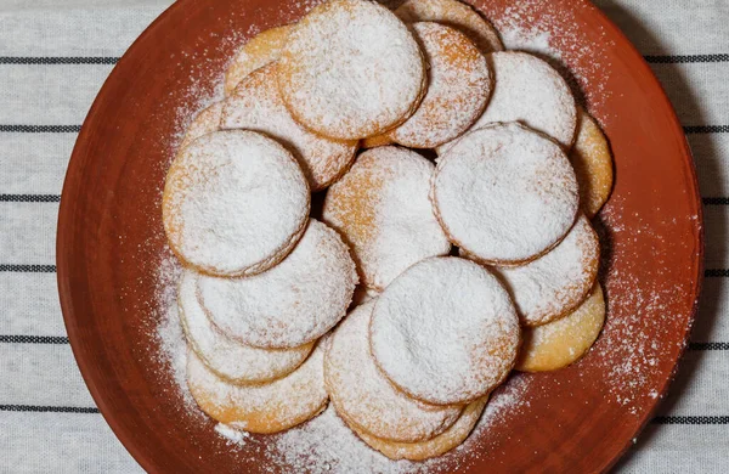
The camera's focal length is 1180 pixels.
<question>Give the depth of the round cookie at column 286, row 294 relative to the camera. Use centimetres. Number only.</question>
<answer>48.5</answer>
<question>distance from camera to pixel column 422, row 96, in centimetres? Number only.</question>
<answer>48.7</answer>
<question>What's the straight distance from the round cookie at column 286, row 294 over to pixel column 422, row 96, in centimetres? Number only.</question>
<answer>9.9</answer>
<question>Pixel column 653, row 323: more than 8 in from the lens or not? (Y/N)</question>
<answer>Y</answer>
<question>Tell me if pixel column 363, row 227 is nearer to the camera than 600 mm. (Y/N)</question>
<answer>Y</answer>
